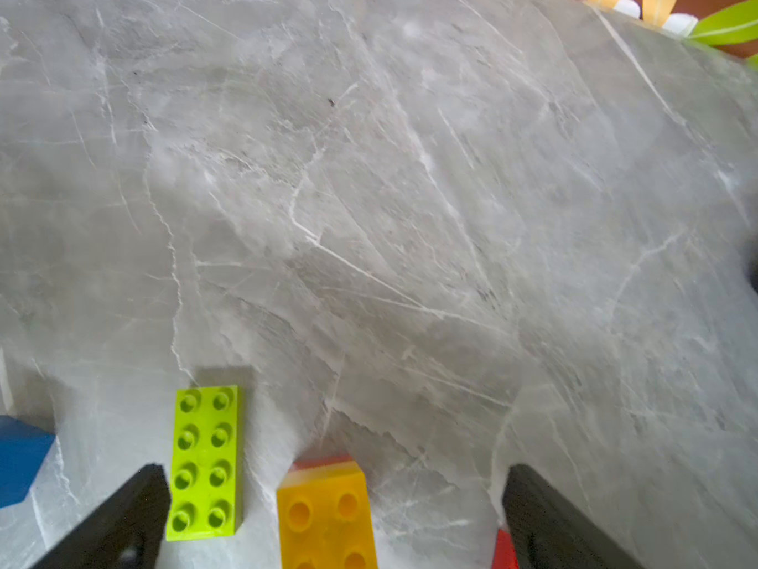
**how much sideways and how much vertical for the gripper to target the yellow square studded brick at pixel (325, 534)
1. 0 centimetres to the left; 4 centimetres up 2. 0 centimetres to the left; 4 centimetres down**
2

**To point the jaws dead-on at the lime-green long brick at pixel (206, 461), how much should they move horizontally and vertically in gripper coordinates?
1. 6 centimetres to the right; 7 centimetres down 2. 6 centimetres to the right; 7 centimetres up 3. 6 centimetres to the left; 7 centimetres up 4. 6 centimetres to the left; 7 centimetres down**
4

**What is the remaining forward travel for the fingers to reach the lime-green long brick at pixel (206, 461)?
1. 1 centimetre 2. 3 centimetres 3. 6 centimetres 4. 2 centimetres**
3

